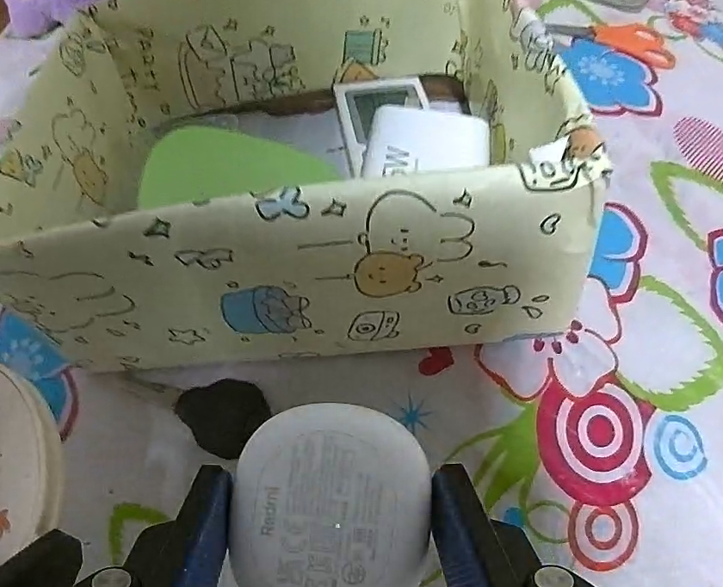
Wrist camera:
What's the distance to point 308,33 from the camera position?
About 0.229 m.
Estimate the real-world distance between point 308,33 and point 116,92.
About 0.098 m.
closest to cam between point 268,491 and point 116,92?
Point 268,491.
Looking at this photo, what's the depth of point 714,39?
About 0.326 m.
